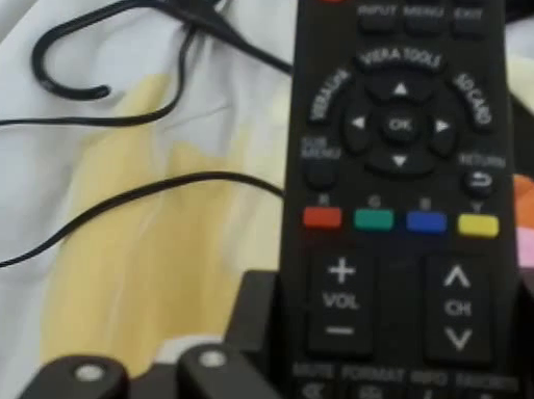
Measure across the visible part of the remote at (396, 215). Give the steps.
Actual size ~ 4.8 cm
Edges: (282, 219), (515, 211)
Size in the image = sqrt((515 - 282)**2 + (219 - 211)**2) = 233 px
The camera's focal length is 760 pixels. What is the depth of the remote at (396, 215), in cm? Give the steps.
Depth = focal length * actual size / size in the image = 760 * 4.8 / 233 = 15.7 cm
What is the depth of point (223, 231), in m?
0.396
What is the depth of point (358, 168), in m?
0.162
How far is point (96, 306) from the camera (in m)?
0.350
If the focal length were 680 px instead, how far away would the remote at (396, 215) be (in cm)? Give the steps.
Depth = focal length * actual size / size in the image = 680 * 4.8 / 233 = 14.0 cm
